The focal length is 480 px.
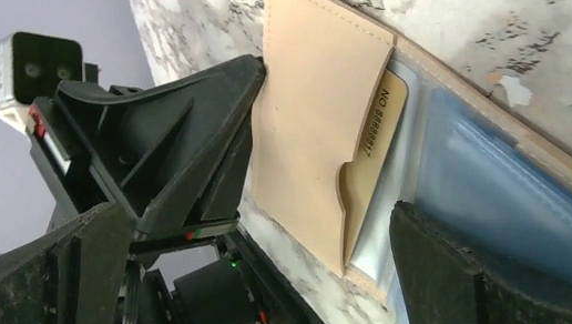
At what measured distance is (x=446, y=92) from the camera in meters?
0.117

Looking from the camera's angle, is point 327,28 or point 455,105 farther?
point 327,28

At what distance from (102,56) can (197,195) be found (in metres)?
0.418

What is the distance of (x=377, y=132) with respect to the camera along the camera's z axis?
5.77 inches

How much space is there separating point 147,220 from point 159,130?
4.2cm

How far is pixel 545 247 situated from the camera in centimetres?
10.0

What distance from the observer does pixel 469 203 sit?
116 mm

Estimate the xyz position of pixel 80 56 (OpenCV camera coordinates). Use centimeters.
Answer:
(-12.1, -6.2, 27.8)

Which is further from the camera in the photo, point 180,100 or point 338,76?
point 180,100

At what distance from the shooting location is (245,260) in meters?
0.388

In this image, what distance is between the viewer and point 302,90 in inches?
6.55

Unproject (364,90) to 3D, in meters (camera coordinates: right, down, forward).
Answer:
(0.023, -0.021, 0.140)

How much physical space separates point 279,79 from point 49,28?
0.449 meters

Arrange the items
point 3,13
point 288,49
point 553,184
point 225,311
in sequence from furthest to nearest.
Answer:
point 3,13 > point 225,311 > point 288,49 > point 553,184

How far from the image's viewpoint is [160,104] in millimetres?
212

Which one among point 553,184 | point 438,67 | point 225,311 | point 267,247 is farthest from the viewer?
point 225,311

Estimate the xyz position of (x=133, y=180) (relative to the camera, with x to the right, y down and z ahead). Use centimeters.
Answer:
(-6.5, 0.8, 20.4)

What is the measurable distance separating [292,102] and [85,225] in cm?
8.4

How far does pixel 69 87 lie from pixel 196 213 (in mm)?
92

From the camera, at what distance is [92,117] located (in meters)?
0.232

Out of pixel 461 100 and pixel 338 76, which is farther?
pixel 338 76

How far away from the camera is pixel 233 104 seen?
7.33 inches

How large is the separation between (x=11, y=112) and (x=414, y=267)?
0.227 metres
